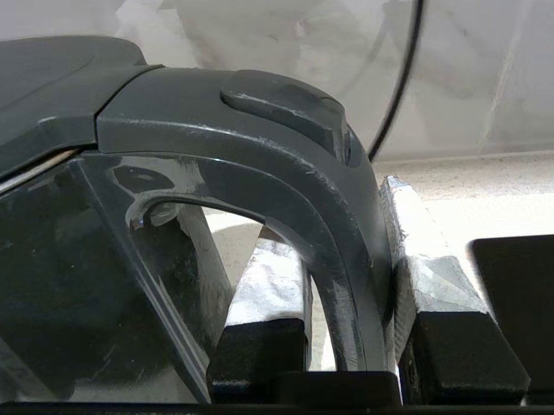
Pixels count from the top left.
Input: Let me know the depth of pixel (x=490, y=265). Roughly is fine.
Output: About 30 centimetres
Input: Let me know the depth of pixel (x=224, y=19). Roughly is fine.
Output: About 24 centimetres
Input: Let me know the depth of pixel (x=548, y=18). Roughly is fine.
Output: About 23 centimetres
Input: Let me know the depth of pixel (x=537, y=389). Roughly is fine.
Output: About 24 centimetres
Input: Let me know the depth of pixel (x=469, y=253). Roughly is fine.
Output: About 32 centimetres
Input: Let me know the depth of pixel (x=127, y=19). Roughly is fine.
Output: About 24 centimetres
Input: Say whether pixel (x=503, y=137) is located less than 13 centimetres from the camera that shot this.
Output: No
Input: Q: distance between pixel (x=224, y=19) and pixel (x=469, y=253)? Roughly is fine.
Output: About 27 centimetres
